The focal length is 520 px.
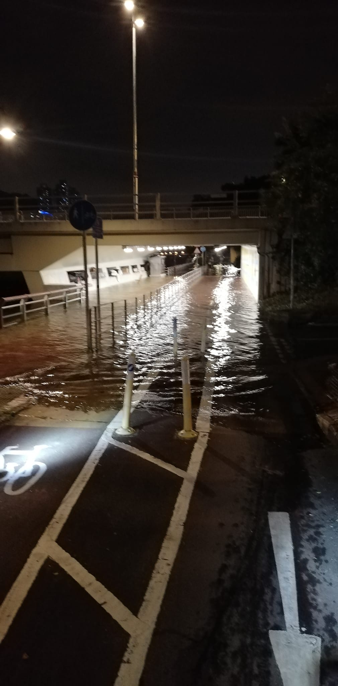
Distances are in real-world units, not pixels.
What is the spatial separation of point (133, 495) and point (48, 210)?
2195 cm

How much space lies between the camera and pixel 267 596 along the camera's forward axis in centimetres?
398

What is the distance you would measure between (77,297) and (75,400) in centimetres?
1724

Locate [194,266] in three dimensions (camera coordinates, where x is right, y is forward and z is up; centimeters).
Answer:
(339, 6831, 995)

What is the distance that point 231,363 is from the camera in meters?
12.5

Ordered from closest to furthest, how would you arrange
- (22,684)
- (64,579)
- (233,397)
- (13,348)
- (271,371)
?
(22,684), (64,579), (233,397), (271,371), (13,348)

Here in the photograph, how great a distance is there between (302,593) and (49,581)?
197 centimetres

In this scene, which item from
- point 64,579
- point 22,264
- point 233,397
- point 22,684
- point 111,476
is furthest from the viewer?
point 22,264

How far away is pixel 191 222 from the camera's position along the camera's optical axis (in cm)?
2338

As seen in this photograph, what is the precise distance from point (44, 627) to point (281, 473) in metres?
3.39

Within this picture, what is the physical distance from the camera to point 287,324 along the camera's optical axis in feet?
59.0

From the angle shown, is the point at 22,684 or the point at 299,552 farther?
the point at 299,552

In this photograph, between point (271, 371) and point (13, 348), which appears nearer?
point (271, 371)

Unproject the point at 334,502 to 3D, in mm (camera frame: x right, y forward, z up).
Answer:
(1736, 5473, -1666)

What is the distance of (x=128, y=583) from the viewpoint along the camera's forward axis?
13.5 ft

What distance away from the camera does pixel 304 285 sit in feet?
69.1

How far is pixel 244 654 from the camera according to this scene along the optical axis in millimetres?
3414

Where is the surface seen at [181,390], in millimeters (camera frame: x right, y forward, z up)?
(234, 9992, -912)

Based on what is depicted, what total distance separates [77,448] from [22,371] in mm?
5104

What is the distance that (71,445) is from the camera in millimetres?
6980

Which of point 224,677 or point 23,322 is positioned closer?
point 224,677

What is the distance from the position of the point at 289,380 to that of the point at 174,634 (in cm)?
768

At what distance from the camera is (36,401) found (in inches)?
362
